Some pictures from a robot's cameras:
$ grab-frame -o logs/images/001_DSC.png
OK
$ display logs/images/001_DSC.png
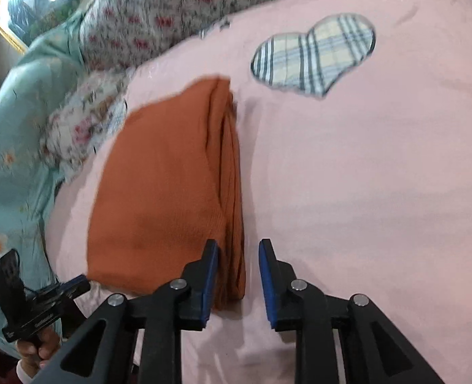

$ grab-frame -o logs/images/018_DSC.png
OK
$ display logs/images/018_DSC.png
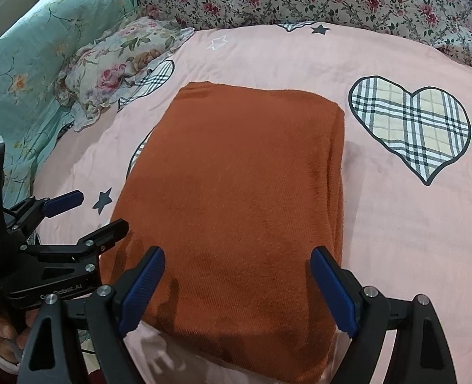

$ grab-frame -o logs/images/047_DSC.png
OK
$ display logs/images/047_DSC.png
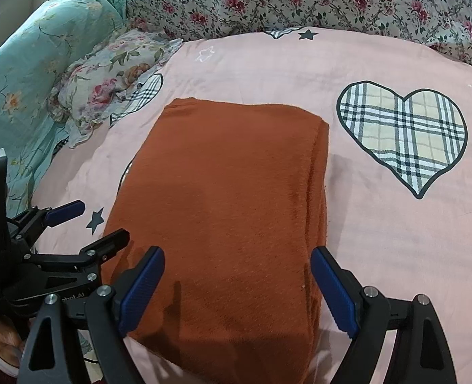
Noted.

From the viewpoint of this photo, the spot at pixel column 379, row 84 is 22.3 cm away.
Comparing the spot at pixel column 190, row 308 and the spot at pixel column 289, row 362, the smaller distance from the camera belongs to the spot at pixel column 289, row 362.
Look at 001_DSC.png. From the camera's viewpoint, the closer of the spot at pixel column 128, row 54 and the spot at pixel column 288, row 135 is the spot at pixel column 288, row 135.
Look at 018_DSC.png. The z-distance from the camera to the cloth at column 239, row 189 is 16.2 cm.
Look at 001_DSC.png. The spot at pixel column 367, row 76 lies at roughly 16.3 cm from the camera.
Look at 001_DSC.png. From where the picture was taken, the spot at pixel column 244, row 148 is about 21.4 cm away.
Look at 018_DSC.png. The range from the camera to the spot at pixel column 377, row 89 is 22.5 cm.
